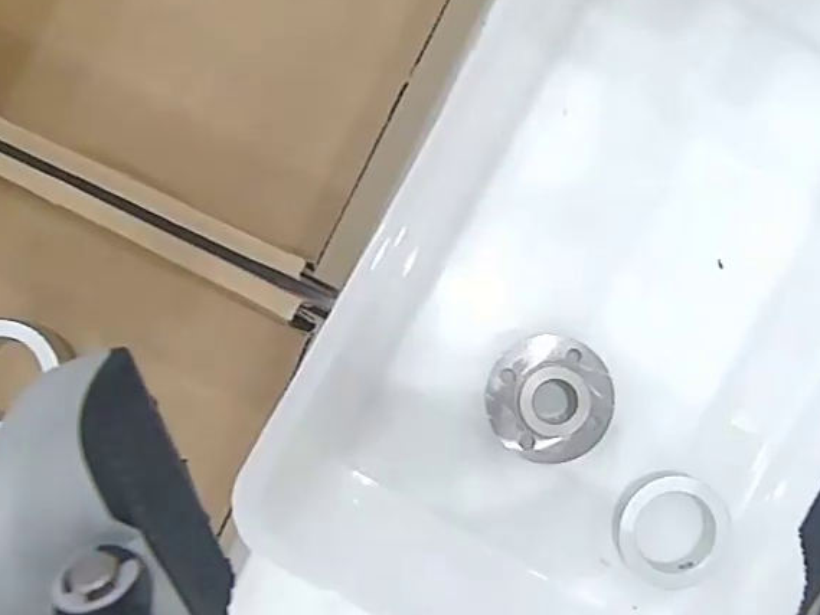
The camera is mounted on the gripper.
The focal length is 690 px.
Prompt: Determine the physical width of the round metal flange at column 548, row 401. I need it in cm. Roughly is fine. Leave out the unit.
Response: 6

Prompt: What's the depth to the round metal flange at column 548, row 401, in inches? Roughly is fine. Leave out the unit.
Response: 12

